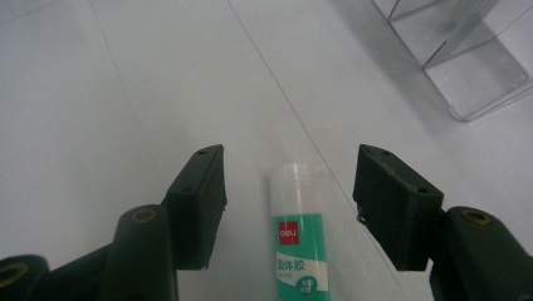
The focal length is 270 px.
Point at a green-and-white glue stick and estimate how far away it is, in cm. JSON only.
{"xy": [301, 264], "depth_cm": 12.4}
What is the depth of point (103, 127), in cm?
17.5
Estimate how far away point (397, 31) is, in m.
0.184
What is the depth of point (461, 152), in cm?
16.1
